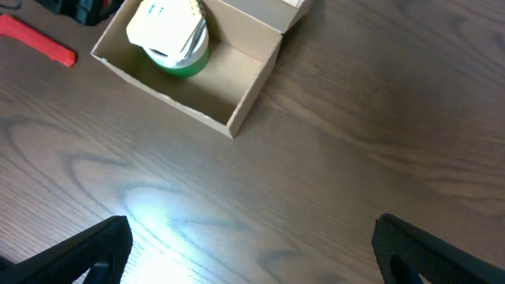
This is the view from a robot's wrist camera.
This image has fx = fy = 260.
- Tell me the distance between the camera and the box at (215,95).
[a] 25.8 centimeters [b] 62.0 centimeters [c] 16.6 centimeters [d] 40.0 centimeters
- d
- how far away is the yellow spiral-bound notepad from the camera in this shot
[a] 30.9 centimeters [b] 10.9 centimeters [c] 21.9 centimeters [d] 15.5 centimeters
- a
- Is the yellow spiral-bound notepad located on the left relative to the gripper in this image?
[a] Yes [b] No
- a
- The yellow spiral-bound notepad - up or down from the tool axis in the wrist image?
[a] down [b] up
- b
- gripper has to go left to reach the box?
[a] Yes [b] No
- a
